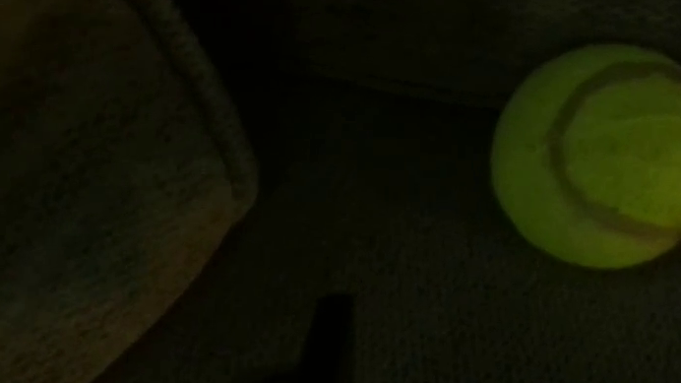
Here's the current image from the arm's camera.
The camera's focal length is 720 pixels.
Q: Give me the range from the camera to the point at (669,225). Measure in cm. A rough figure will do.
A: 18 centimeters
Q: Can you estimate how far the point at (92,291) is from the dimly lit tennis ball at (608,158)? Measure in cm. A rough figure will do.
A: 13 centimeters
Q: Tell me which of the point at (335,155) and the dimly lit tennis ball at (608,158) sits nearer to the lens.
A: the dimly lit tennis ball at (608,158)
